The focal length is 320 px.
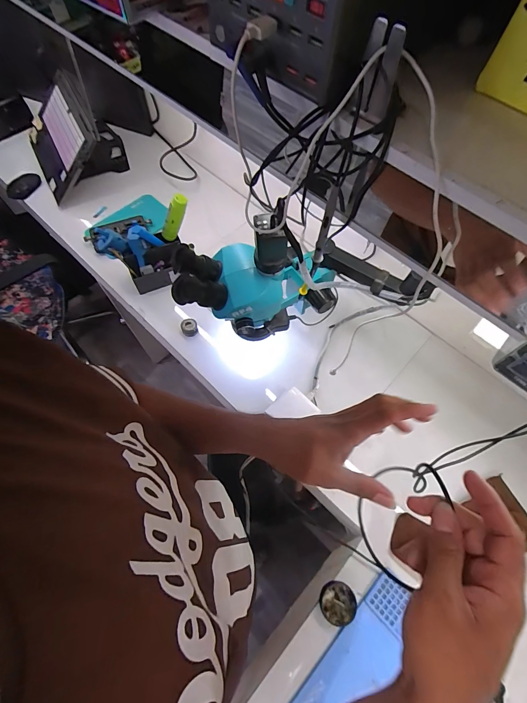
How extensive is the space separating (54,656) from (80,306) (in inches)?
62.73

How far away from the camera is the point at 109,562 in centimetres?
20.2

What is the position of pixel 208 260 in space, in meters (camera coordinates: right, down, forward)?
(-0.088, -0.147, 0.517)

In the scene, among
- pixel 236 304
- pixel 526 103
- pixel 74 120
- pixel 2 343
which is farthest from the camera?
pixel 74 120

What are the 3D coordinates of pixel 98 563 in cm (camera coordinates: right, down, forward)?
(-10.0, 12.9, 19.5)

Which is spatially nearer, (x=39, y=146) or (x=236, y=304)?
(x=236, y=304)

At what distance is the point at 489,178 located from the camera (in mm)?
331

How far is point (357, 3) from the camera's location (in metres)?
0.231

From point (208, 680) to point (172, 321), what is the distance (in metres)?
0.666

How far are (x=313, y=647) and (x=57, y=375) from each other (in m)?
0.601

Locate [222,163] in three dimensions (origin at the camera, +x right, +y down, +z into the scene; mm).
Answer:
(-126, -581, 996)

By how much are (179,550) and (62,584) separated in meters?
0.117

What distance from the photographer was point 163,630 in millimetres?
210

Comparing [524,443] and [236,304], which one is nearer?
[236,304]

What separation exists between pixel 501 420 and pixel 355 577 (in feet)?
1.610

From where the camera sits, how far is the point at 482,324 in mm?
482

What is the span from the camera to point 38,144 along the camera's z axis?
89.2cm

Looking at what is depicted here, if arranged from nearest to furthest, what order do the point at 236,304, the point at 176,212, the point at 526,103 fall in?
the point at 526,103, the point at 236,304, the point at 176,212

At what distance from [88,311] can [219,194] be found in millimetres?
879

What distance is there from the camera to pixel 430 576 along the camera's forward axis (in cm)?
23.1

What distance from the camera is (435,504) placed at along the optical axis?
263 millimetres

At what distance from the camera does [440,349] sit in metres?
0.792

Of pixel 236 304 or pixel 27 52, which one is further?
pixel 27 52
